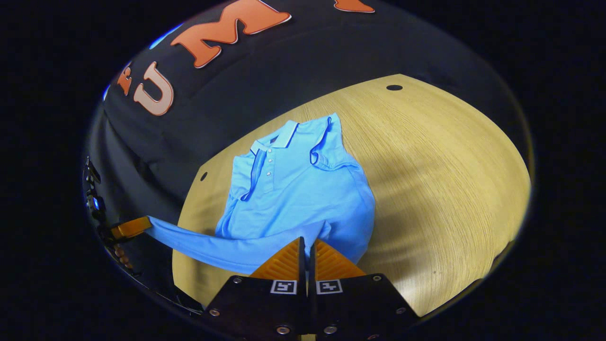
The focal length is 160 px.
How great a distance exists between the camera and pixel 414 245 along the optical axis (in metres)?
0.124

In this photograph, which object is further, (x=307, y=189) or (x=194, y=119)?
(x=194, y=119)

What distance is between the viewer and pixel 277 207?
25.3 centimetres

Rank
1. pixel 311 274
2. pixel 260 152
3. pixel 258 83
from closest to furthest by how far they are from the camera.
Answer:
1. pixel 311 274
2. pixel 260 152
3. pixel 258 83

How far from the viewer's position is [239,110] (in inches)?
18.39

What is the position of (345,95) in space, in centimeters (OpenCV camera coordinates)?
(13.0, -27.5, 39.9)

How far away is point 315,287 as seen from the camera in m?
0.062

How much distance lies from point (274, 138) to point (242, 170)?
0.444ft

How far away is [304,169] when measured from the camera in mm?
277

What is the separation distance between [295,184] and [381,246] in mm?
177

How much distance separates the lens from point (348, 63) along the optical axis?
35.3 cm

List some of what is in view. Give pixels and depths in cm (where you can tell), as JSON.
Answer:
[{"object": "wooden table", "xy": [440, 180]}, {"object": "light blue polo shirt", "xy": [296, 194], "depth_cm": 25.2}]

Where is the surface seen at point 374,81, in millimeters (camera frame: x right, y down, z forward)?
(247, -371, 395)

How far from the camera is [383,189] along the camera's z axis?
0.621 feet

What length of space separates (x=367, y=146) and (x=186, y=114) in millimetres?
635

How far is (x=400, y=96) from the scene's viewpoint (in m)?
0.285

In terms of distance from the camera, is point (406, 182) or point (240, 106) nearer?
point (406, 182)

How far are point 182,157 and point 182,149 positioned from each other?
50 millimetres
